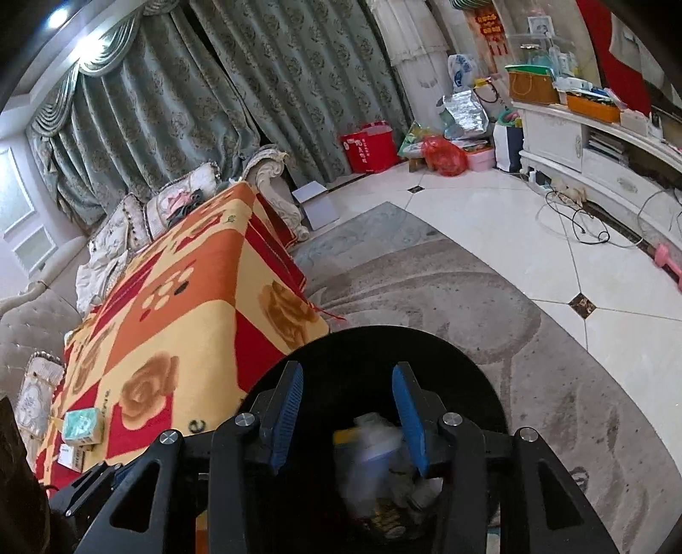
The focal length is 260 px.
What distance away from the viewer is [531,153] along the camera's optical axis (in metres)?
1.001

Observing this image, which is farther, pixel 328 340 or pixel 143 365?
pixel 143 365

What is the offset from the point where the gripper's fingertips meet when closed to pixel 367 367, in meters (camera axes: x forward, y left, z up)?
(0.094, -0.021, -0.019)

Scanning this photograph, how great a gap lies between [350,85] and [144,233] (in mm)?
1944

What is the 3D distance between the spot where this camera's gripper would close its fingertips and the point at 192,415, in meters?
0.160

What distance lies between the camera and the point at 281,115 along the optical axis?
60.49 inches

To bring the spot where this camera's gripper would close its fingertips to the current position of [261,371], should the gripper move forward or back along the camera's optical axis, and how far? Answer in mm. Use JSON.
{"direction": "forward", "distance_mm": 170}

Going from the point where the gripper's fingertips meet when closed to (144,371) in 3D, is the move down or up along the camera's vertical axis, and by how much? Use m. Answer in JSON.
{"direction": "down", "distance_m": 0.054}

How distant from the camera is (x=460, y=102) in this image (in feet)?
4.042

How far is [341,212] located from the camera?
4.938 feet

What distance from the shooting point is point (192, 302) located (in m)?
0.336

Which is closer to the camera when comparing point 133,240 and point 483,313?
point 483,313

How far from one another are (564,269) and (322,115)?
190.2cm

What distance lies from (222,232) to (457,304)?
69.3 cm

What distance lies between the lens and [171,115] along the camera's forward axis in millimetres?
1213

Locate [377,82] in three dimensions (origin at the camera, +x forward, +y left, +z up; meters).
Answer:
(1.577, -0.286, 1.806)

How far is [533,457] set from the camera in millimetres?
52

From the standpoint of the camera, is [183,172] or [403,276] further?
[183,172]

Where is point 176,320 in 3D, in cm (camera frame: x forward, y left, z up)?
(32.1, 23.6, -2.4)

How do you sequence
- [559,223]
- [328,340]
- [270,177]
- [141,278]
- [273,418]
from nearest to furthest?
1. [273,418]
2. [328,340]
3. [141,278]
4. [559,223]
5. [270,177]

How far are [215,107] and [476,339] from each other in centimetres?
211.3

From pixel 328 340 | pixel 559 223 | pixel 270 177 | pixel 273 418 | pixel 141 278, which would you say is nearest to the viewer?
pixel 273 418

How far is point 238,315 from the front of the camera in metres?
0.332

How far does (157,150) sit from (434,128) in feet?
6.681

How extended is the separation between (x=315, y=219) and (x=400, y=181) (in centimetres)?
64.3

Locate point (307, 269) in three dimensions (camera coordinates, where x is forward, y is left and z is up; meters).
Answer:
(1.196, 0.158, 0.152)

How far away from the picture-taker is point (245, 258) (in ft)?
1.536
